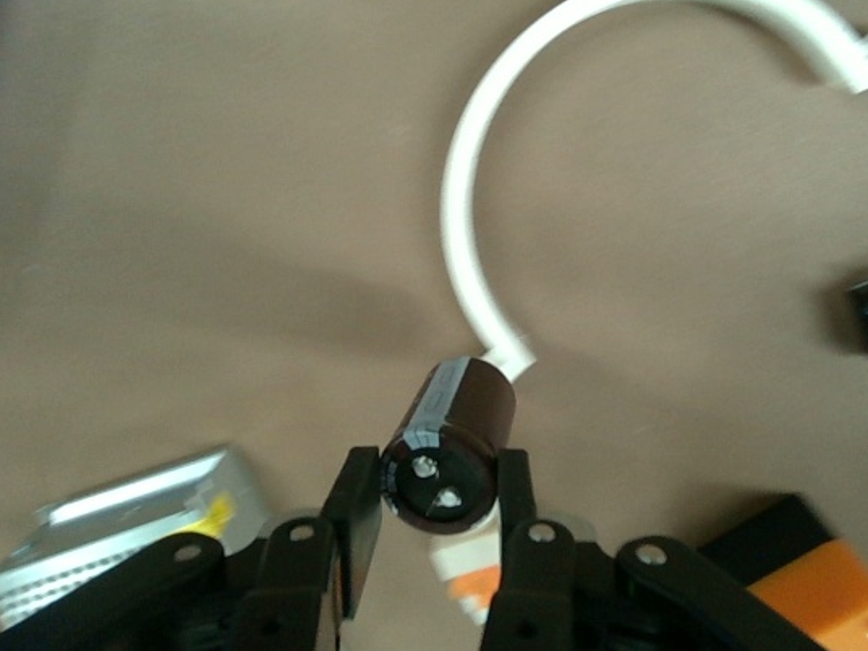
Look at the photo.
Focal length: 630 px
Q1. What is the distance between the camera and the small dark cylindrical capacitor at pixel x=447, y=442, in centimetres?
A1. Roughly 14.4 centimetres from the viewpoint.

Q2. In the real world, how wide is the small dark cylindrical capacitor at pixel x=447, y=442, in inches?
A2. Maybe 1.0 inches.

